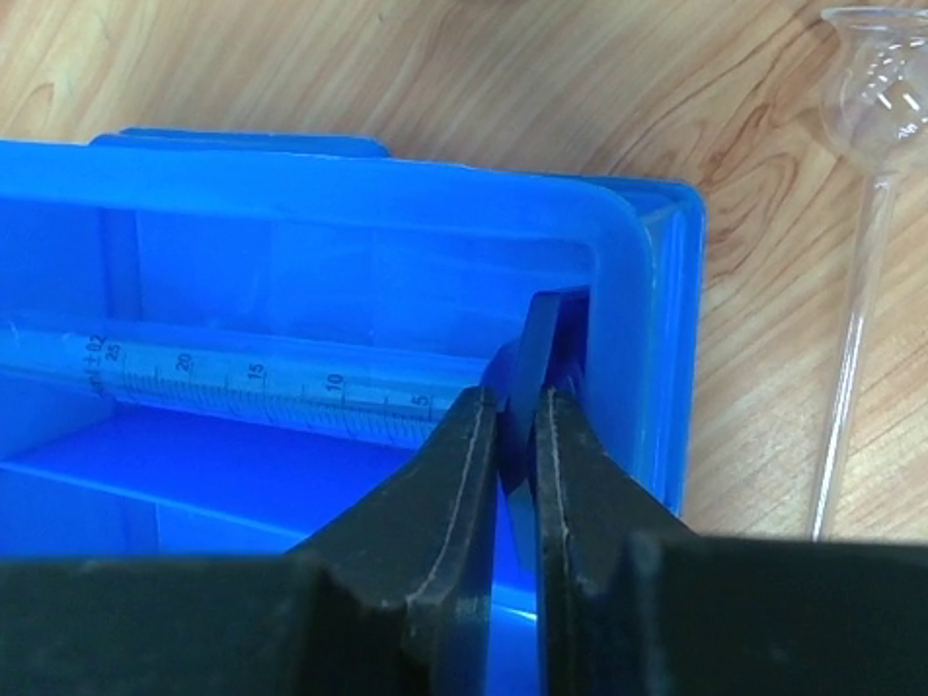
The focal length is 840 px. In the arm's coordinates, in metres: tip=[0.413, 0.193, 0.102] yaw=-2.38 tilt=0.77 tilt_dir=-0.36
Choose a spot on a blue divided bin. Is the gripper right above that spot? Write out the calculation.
Blue divided bin: at (238, 484)
Going straight down, the gripper lands at: (620, 322)
Error right in the image ≈ -0.090 m
Error up in the image ≈ -0.042 m
Image right, in the arm's axes = (cos(yaw), sin(yaw)) = (cos(-2.38), sin(-2.38)) = (-0.724, -0.690)
Image up, in the arm's axes = (-sin(yaw), cos(yaw)) = (0.690, -0.724)
Move = error right · image right + error up · image up = -0.090 · (-0.724, -0.690) + (-0.042) · (0.690, -0.724) = (0.036, 0.093) m
Goal = tip + move = (0.413, 0.193) + (0.036, 0.093) = (0.449, 0.286) m
Distance to move = √(0.036² + 0.093²) = 0.100 m
Lined up (within 0.02 m)? 0.100 ≥ 0.02, so no
